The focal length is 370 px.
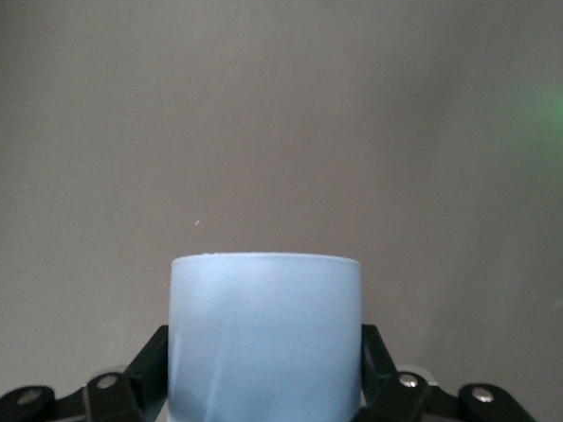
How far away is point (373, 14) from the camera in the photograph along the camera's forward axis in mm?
464

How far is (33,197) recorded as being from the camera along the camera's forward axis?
0.46m

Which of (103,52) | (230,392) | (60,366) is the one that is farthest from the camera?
(60,366)

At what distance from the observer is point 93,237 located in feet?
1.55

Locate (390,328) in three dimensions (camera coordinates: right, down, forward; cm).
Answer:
(15.2, 16.4, 50.5)

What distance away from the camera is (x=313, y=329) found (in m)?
0.12

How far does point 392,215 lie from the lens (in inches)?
19.30

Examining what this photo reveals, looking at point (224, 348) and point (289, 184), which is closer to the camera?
point (224, 348)

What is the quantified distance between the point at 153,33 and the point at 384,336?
49.9cm

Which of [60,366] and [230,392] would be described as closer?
[230,392]

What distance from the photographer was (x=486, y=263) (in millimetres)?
504

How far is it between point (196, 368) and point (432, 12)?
0.52 m

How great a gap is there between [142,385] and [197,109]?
0.40 metres

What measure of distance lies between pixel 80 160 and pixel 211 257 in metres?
0.42

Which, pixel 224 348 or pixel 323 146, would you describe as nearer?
pixel 224 348

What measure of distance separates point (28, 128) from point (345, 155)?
400mm

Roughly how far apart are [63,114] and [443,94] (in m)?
0.48

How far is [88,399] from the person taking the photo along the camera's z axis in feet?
0.34

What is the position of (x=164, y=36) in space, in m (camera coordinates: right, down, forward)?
(-0.145, -0.216, 0.454)

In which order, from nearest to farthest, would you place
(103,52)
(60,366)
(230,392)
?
(230,392) < (103,52) < (60,366)

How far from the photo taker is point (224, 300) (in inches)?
4.68

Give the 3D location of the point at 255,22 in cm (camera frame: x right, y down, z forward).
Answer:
(-3.3, -23.6, 45.8)

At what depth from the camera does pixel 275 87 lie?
0.47 m
